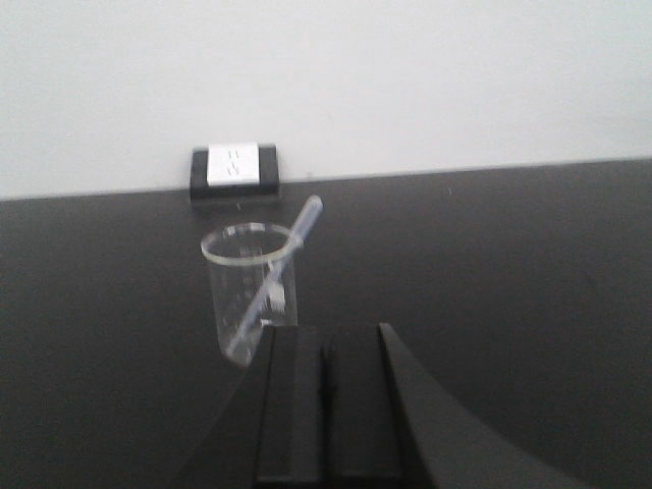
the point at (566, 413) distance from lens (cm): 34.2
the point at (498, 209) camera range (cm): 72.3
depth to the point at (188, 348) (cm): 43.1
